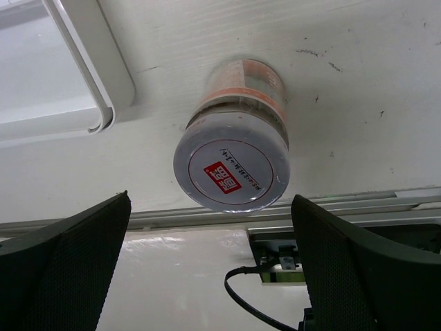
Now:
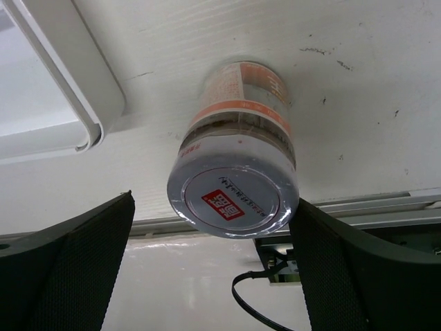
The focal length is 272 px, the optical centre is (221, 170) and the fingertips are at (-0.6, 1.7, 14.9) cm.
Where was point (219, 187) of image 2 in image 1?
[220, 159]
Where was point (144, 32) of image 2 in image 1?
[157, 29]
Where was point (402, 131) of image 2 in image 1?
[387, 131]
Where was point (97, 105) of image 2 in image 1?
[111, 90]
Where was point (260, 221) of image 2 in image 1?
[255, 195]
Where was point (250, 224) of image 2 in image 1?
[246, 197]
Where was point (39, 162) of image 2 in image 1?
[48, 148]
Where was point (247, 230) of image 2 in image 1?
[243, 204]
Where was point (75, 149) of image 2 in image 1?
[87, 130]
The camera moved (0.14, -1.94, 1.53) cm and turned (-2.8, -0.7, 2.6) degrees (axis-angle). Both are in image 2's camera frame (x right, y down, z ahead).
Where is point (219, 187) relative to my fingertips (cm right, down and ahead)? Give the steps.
Same point in image 1: (220, 159)
Lens distortion: small
Corrected for the turn = (220, 159) rotated by (2.8, 0.7, -2.6) degrees = (223, 146)
Shift in y = 146 - 187 = -41 px
Pixels from centre = 146 - 170 = -24 px
Depth = (focal length × move down - pixels from centre × move ahead) / shift = (272 × (-1.94) - (-24) × 1.53) / (-41) = (-527.68 - (-36.72)) / (-41) = -490.96 / (-41) = 12.0 cm
Right of the camera = (x - centre x) × depth / focal length = (219 - 221) × 12.0 / 272 = -0.1 cm
Down from the camera = (y - centre y) × depth / focal length = (187 - 170) × 12.0 / 272 = 0.8 cm
From the fingertips = (right, down, depth) - fingertips = (-0.1, 0.8, 12.0) - (-0.6, 1.7, 14.9) = (0.5, -0.9, -2.9) cm
Between the fingers? no
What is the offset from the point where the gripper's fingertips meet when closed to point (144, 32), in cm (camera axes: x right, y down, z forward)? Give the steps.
Same point in image 1: (157, 29)
Lens distortion: small
Corrected for the turn = (157, 29) rotated by (2.8, 0.7, -2.6) degrees = (152, 15)
Shift in y = 15 - 32 = -17 px
Pixels from centre = 15 - 170 = -155 px
Depth = (focal length × move down - pixels from centre × move ahead) / shift = (272 × (-1.94) - (-155) × 1.53) / (-17) = (-527.68 - (-237.15)) / (-17) = -290.53 / (-17) = 17.1 cm
Right of the camera = (x - centre x) × depth / focal length = (144 - 221) × 17.1 / 272 = -4.8 cm
Down from the camera = (y - centre y) × depth / focal length = (32 - 170) × 17.1 / 272 = -8.7 cm
From the fingertips = (right, down, depth) - fingertips = (-4.8, -8.7, 17.1) - (-0.6, 1.7, 14.9) = (-4.2, -10.4, 2.2) cm
Between the fingers? no
